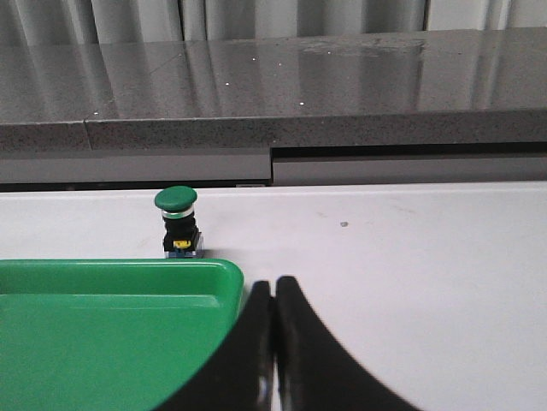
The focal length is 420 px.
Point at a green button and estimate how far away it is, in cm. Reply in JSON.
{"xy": [175, 199], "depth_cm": 37.6}
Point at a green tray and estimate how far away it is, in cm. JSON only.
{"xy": [101, 334], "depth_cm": 34.0}
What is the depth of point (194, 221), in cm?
39.5
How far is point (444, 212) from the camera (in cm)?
47.8
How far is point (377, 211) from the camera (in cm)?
48.6
